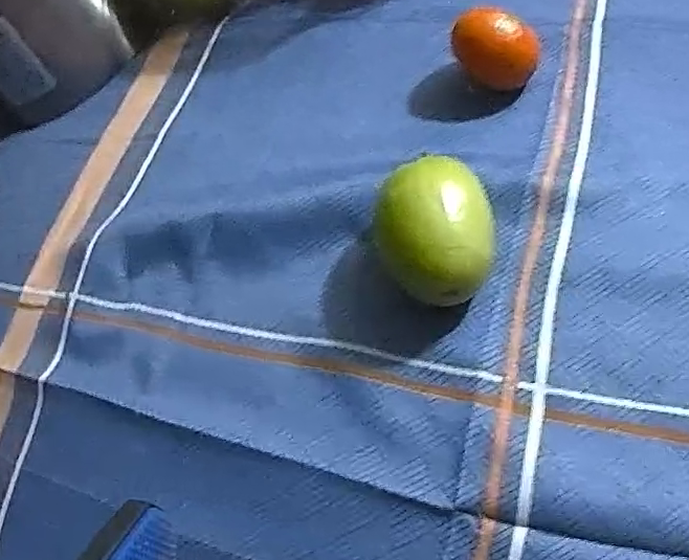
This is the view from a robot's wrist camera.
* **farthest of the surface at 577,52 and the surface at 152,476:** The surface at 577,52.
* **the surface at 590,47 / the surface at 152,476 distance:** 25 cm.
* **shallower of the surface at 312,204 and the surface at 593,201:** The surface at 593,201.
* **Euclidean distance the surface at 577,52 to the surface at 368,194:** 11 cm.
* **depth of the surface at 52,115:** 36 cm.
* **the surface at 590,47 range from camera:** 25 cm.
